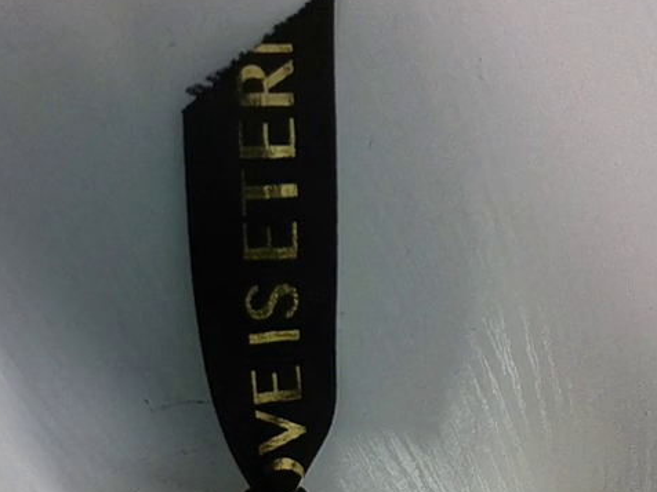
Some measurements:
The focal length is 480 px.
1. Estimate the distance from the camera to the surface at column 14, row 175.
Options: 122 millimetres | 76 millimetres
76 millimetres
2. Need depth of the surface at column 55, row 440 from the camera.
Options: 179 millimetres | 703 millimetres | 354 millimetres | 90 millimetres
90 millimetres
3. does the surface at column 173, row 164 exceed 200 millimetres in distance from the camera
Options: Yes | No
No
